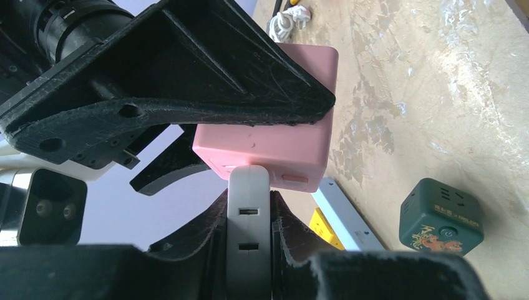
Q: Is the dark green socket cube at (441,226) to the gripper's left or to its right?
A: The answer is right.
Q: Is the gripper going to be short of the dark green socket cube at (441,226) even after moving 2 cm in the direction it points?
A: Yes.
